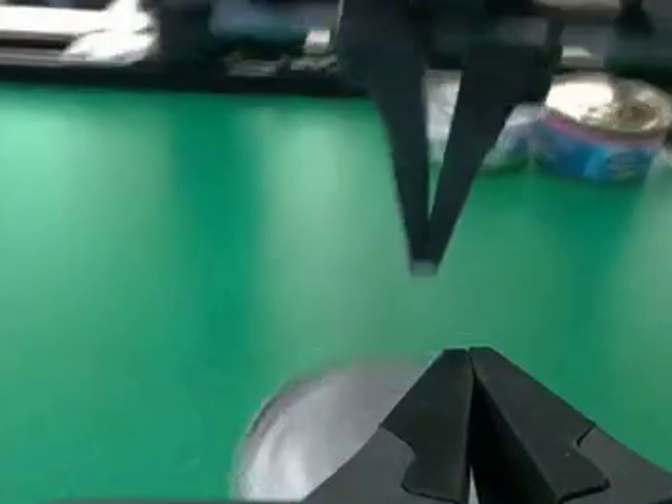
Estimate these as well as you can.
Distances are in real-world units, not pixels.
As the crow flies, the point at (x=313, y=322) to the point at (x=471, y=105) is 5.2 inches.
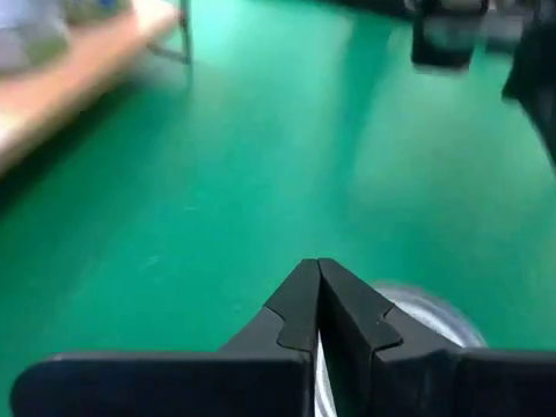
As the crow flies, the point at (x=280, y=304) to the point at (x=536, y=225) is 10.5 inches.
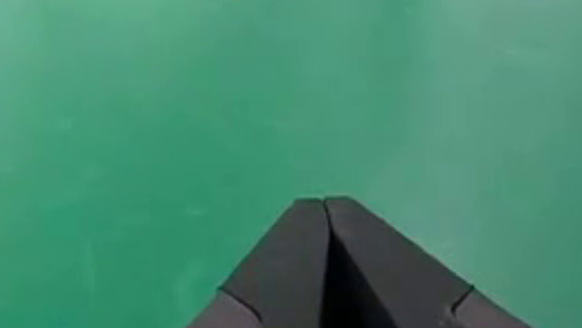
As the crow flies, the point at (x=495, y=261) to the point at (x=376, y=104) is 2.3 inches.
